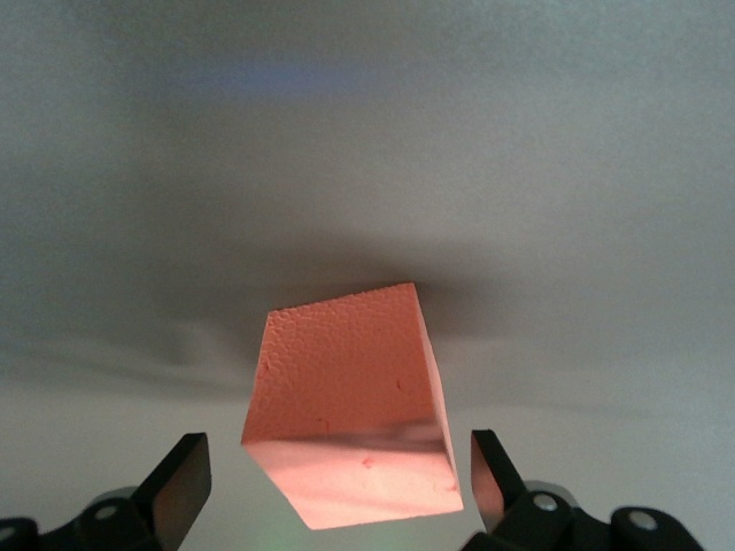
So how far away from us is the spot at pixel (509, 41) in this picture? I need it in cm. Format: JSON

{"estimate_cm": 12}

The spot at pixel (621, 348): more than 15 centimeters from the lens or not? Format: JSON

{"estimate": true}

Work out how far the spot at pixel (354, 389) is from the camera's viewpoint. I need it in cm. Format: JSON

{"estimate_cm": 14}

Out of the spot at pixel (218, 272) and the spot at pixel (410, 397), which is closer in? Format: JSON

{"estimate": "spot at pixel (410, 397)"}

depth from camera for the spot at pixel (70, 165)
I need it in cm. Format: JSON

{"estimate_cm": 15}

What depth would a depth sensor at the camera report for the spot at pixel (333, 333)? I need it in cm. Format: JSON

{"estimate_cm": 16}

